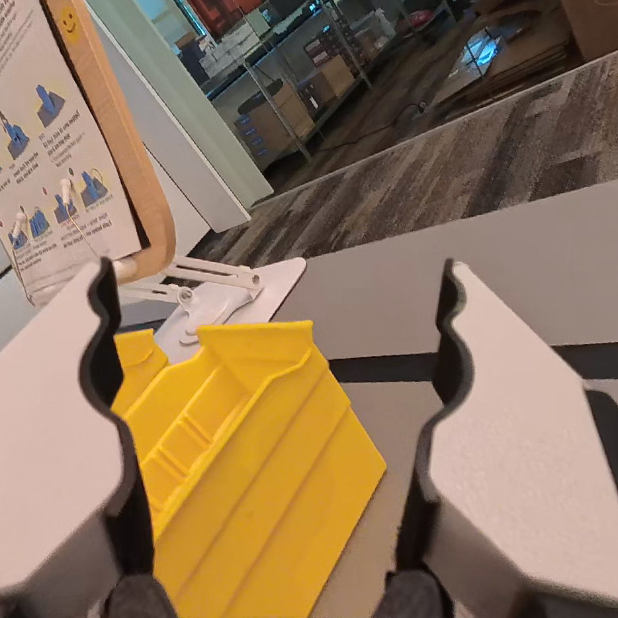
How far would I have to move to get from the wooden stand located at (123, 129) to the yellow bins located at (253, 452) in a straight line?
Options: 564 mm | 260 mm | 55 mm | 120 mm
260 mm
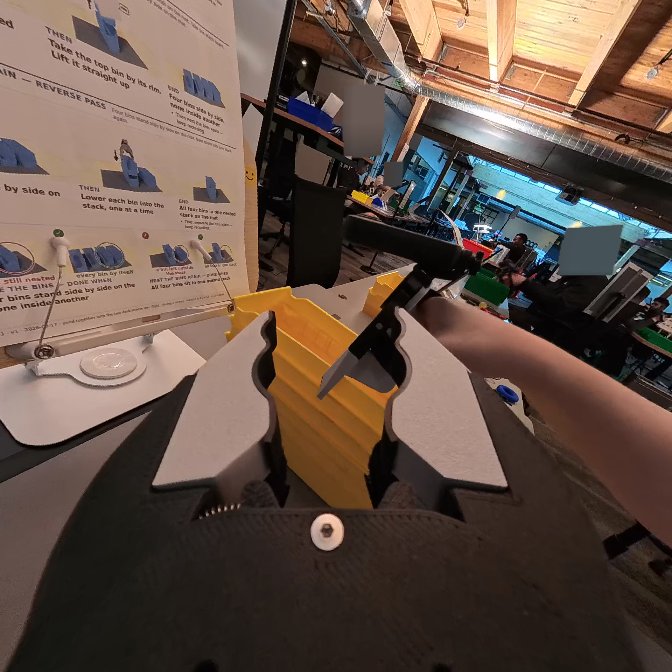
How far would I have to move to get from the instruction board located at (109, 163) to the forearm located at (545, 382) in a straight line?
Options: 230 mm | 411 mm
411 mm
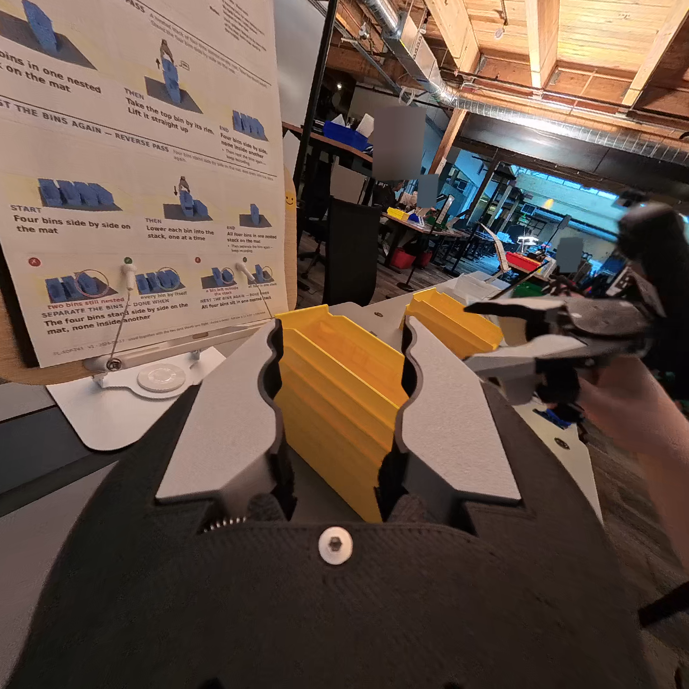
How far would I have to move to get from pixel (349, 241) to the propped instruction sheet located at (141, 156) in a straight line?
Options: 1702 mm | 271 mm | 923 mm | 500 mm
923 mm
